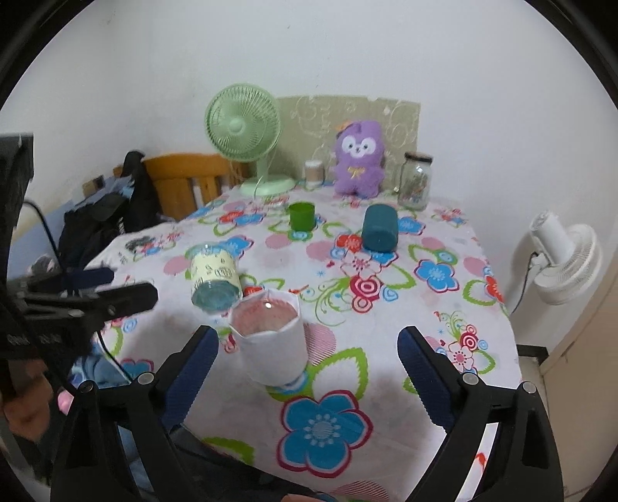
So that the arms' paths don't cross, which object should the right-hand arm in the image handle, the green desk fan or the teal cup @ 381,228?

the teal cup

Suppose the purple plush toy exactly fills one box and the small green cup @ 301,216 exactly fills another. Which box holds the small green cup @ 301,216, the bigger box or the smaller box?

the smaller box

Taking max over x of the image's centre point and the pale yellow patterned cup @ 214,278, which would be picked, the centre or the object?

the centre

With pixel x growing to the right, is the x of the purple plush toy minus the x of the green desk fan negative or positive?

positive

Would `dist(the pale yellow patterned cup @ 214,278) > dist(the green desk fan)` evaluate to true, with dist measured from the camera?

no

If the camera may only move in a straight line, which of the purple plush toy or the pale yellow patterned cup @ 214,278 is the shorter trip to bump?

the pale yellow patterned cup

